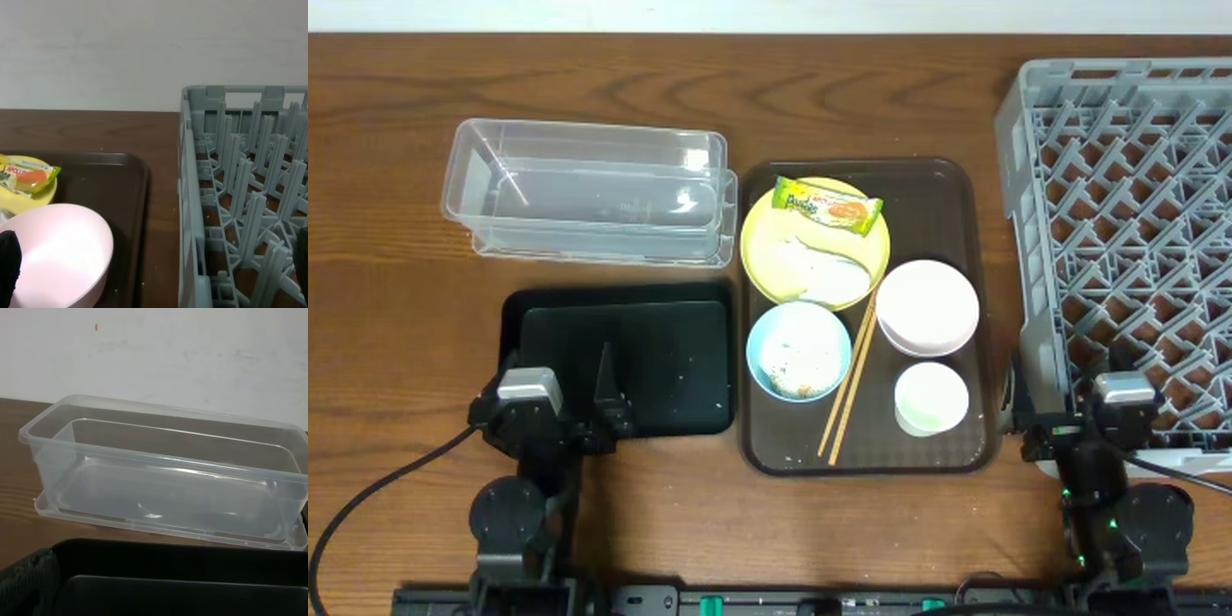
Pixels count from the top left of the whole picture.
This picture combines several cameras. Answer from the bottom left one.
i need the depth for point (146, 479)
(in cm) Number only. 29.5
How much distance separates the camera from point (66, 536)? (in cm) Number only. 32.0
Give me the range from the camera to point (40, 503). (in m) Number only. 0.355
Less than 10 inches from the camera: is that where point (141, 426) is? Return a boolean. false
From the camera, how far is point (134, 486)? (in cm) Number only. 30.4
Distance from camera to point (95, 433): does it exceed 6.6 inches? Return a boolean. true
